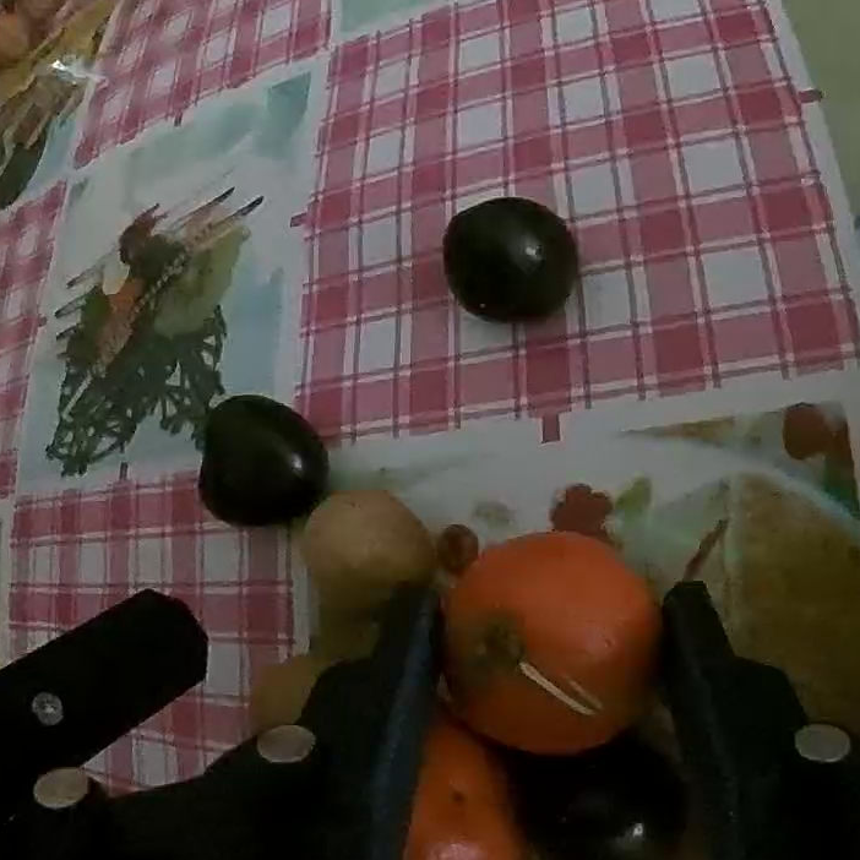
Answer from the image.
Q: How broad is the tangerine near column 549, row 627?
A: I'd put it at 3.2 cm.
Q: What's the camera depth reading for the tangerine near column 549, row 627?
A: I'd estimate 10.4 cm.
